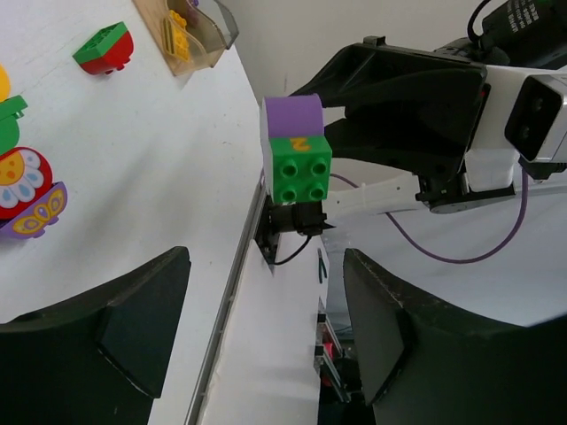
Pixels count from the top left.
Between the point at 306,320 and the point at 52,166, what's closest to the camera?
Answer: The point at 52,166.
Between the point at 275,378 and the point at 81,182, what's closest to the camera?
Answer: The point at 81,182.
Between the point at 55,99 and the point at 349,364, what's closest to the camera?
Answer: The point at 55,99.
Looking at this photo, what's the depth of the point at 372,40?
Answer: 10.2 in.
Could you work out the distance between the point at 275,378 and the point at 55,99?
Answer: 25.2 in.
